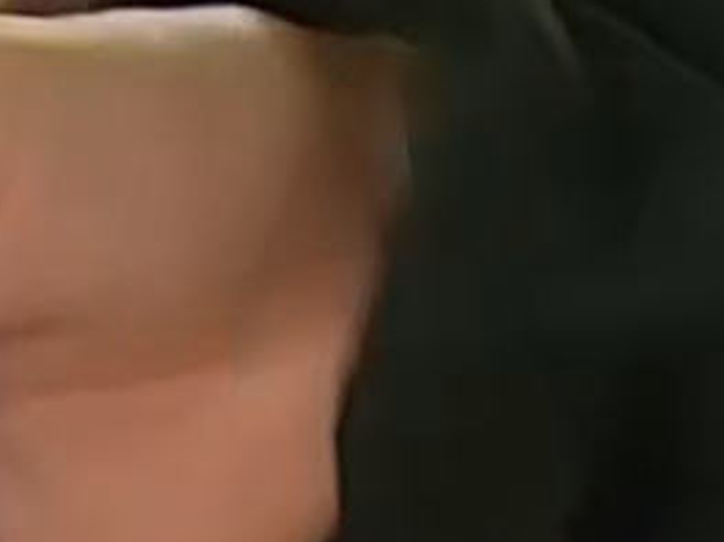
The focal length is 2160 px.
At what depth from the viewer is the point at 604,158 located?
0.239m

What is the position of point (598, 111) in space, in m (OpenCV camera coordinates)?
(0.026, -0.017, 0.239)

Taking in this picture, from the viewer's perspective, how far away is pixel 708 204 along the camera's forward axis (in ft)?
0.788

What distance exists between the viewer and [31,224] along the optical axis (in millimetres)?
216

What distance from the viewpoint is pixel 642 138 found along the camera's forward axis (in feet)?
0.792

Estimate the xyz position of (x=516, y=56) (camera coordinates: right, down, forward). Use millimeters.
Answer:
(17, -24, 239)

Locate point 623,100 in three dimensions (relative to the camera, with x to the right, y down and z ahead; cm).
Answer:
(2.8, -1.9, 24.0)

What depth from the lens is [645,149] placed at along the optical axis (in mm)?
241

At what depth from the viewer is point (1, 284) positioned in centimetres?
21.8

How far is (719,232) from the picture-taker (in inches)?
9.41

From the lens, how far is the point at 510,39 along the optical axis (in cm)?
23.9

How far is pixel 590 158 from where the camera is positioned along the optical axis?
0.784 ft
